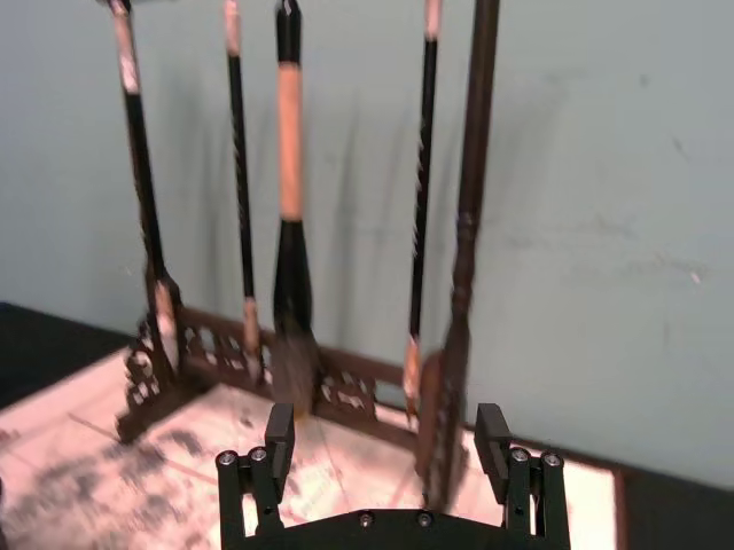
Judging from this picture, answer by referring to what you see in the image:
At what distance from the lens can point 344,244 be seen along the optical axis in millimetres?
411

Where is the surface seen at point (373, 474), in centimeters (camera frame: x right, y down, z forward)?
(0.7, 15.1, 34.0)

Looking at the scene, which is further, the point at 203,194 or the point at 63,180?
the point at 63,180

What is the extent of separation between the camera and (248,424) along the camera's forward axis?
15.46 inches

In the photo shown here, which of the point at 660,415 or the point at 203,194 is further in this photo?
the point at 203,194

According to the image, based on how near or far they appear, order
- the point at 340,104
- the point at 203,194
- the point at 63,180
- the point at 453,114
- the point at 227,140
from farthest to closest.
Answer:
the point at 63,180 → the point at 203,194 → the point at 227,140 → the point at 340,104 → the point at 453,114

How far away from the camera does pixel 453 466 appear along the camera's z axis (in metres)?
0.281

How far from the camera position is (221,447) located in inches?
14.37

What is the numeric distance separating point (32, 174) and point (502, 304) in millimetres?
579

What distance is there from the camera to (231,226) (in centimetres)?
45.8

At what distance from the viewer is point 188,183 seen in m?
0.464

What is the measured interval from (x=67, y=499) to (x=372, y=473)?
21.7 cm

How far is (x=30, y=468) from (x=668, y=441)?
1.626 ft

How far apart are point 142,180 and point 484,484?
0.330m

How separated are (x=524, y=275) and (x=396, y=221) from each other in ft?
0.372

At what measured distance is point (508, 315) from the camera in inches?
14.70

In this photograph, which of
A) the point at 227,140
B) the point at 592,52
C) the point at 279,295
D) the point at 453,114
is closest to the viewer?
the point at 279,295

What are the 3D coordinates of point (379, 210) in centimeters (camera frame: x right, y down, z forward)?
(1.3, -5.6, 38.8)

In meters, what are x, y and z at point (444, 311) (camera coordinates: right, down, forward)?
(0.069, 0.031, 0.392)

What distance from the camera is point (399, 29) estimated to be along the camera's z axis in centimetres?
33.8

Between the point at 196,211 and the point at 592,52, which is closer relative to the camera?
the point at 592,52

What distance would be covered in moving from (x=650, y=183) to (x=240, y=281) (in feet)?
1.228

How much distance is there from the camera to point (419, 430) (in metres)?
0.277
